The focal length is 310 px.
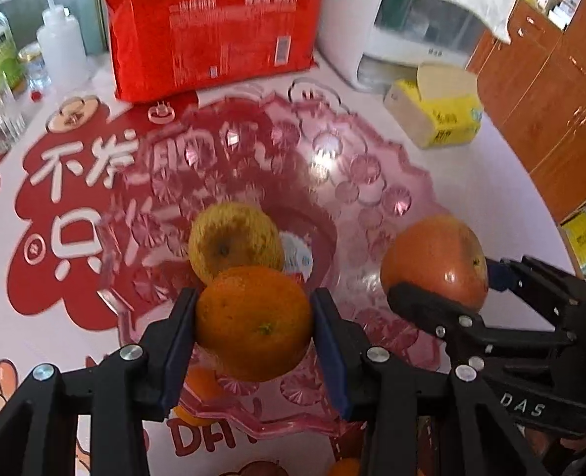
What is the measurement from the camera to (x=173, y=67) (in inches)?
11.41

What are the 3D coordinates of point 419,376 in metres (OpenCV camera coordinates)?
(0.036, 0.038, 0.074)

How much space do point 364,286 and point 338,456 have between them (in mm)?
149

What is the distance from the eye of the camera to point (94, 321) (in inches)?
7.94

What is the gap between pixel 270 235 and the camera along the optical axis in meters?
0.21

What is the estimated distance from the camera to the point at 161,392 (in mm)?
62

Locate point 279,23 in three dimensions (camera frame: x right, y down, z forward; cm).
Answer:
(-0.8, -26.8, 31.6)

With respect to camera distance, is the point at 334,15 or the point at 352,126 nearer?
the point at 352,126

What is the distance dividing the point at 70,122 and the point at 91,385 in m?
0.36

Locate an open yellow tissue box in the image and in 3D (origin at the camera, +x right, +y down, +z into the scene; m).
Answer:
(438, 114), at (0.203, -0.161, 0.356)

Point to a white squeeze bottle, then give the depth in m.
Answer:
(62,40), 0.241 m

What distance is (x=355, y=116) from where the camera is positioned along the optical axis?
0.903 feet

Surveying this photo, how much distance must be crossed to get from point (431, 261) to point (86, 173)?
0.32m

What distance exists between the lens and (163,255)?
0.21m

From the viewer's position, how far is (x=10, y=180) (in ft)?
0.75

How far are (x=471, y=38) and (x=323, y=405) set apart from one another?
1.826ft

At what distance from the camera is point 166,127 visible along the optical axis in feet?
0.72

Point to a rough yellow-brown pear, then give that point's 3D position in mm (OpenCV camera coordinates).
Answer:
(235,243), at (-38, 4, 199)

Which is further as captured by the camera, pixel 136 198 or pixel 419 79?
pixel 419 79

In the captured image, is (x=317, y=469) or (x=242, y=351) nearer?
(x=242, y=351)
